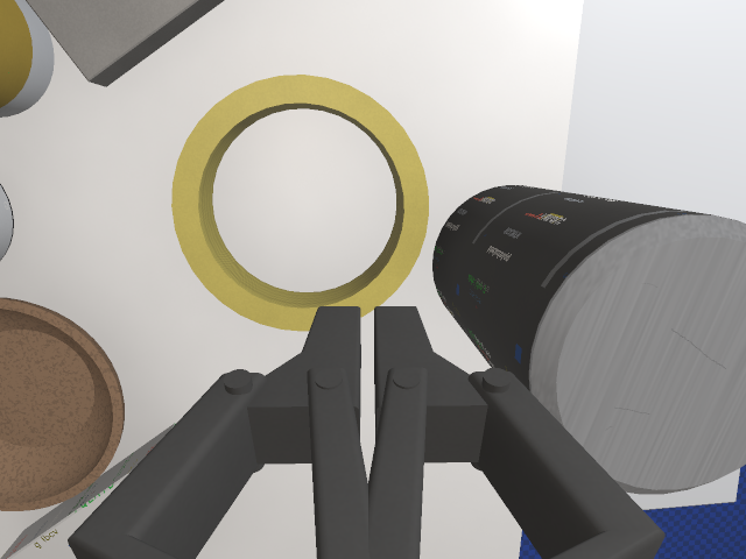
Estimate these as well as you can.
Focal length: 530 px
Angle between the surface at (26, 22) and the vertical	1°
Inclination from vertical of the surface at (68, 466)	44°
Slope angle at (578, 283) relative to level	45°
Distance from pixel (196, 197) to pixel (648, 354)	15.3 centimetres
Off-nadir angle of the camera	14°
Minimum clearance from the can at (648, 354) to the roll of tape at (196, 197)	0.9 centimetres
